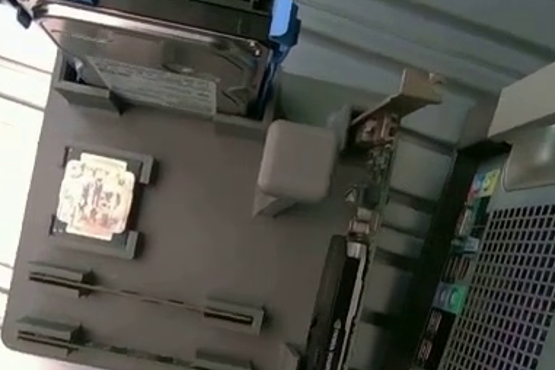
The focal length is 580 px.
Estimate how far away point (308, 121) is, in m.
0.36
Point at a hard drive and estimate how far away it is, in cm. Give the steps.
Position in the image: (181, 45)
Edges: (10, 1), (279, 66)
Span in pixels = √((279 - 10)² + (66 - 1)²) = 277 px
Real span ≈ 11.2 cm
Depth = focal length × real span / span in pixels = 580 × 11.2 / 277 = 23.5 cm
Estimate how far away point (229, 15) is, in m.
0.21
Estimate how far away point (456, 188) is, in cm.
35.4
